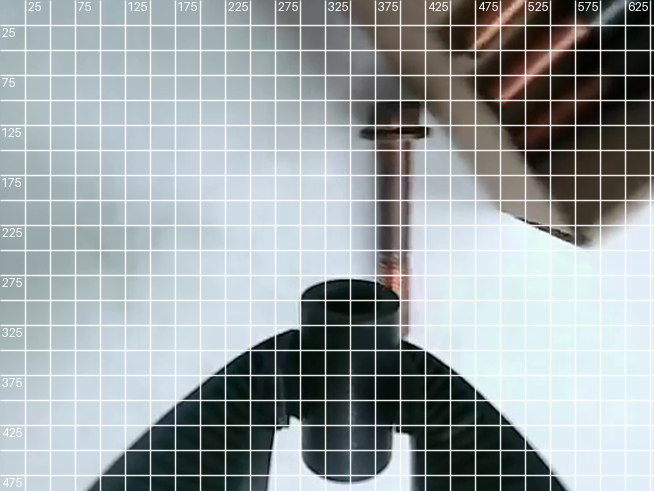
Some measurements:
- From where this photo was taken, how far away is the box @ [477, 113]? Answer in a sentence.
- It's about 14.3 centimetres away.
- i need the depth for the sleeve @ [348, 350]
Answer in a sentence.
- The sleeve @ [348, 350] sits about 12.1 centimetres away.
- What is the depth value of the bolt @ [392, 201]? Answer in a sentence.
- It's roughly 18.6 centimetres from the lens.
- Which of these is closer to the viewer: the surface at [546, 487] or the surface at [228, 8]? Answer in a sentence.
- That's the surface at [546, 487].
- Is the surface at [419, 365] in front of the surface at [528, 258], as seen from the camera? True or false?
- True.
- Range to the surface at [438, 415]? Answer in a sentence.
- The camera is 10.8 centimetres from the surface at [438, 415].
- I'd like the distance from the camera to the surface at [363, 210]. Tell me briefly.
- 19.6 centimetres.
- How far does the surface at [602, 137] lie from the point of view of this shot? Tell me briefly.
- Approximately 17.6 centimetres.
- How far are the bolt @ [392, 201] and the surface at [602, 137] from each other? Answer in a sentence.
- I'd say 6.4 centimetres.
